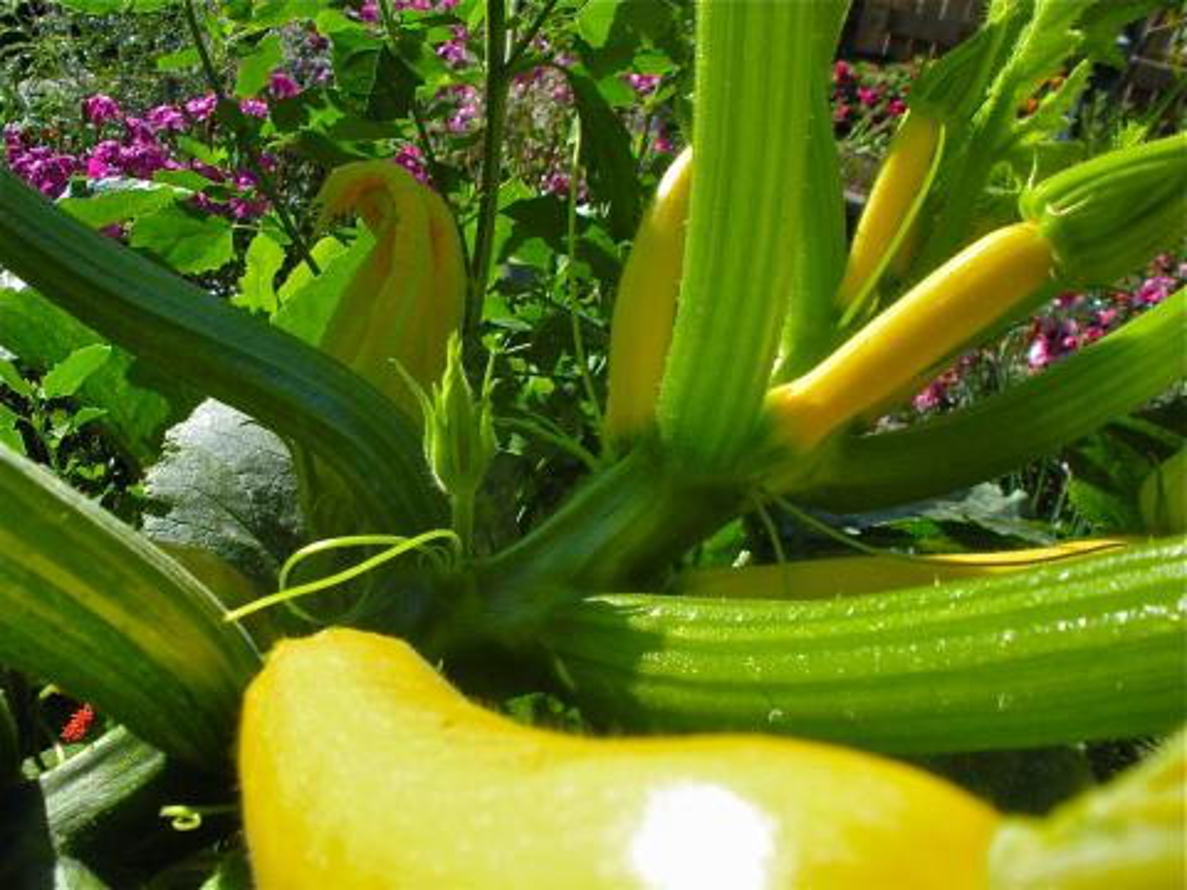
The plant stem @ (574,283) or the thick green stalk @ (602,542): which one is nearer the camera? The thick green stalk
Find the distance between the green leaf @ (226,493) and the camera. About 1082 millimeters
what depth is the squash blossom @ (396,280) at About 1105 millimeters
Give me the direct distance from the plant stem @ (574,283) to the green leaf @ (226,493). About 192 millimeters
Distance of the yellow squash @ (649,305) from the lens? About 1073 millimeters
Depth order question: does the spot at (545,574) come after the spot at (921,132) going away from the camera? No
